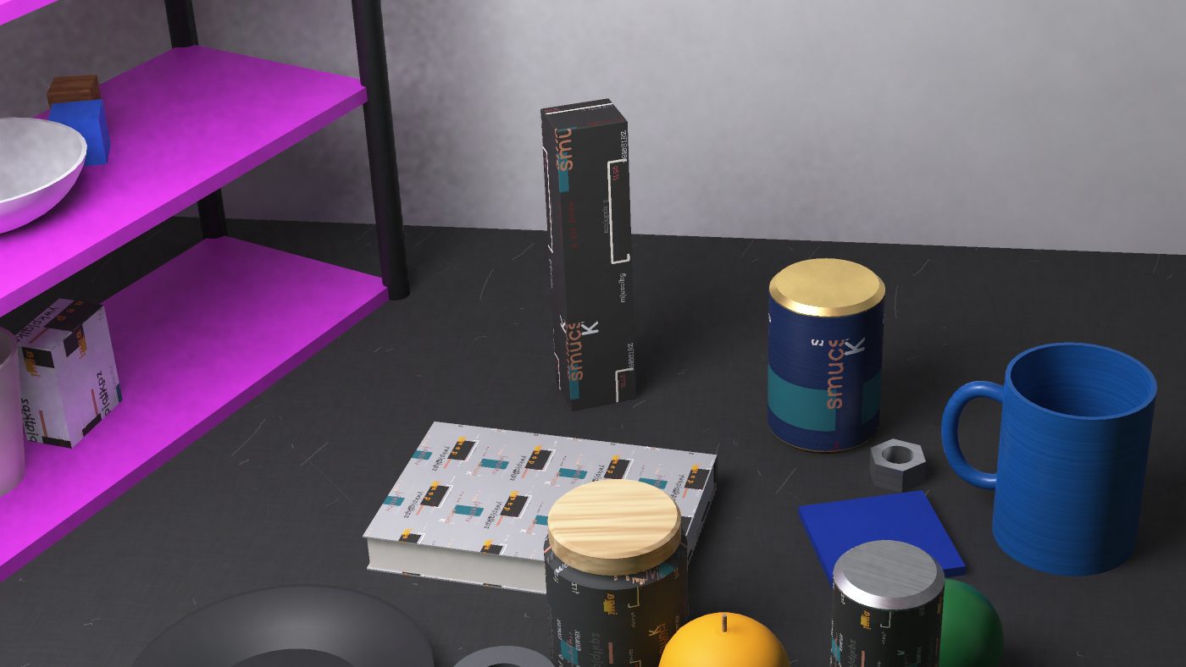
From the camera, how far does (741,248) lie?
146.2cm

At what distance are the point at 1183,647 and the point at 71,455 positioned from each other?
708mm

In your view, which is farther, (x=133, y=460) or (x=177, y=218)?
(x=177, y=218)

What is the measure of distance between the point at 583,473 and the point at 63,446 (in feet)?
1.163

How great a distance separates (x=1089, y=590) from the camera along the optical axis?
1.074 meters

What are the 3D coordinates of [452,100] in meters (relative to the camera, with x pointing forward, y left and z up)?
(1.504, 0.114, 0.190)

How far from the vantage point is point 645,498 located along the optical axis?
1.000 m

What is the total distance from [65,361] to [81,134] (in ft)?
0.493

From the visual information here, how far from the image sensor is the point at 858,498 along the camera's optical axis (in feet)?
3.775

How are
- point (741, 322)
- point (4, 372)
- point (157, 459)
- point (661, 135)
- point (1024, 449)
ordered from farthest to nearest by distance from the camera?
point (661, 135)
point (741, 322)
point (157, 459)
point (4, 372)
point (1024, 449)

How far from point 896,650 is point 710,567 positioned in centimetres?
24.4

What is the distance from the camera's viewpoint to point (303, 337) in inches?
52.92

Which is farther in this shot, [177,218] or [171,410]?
[177,218]

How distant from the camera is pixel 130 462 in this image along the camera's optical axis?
1210 mm

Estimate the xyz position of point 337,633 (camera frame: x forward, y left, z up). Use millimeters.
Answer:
(1052, 146, -171)

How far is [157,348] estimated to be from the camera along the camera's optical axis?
52.70 inches

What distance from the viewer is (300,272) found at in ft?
4.696
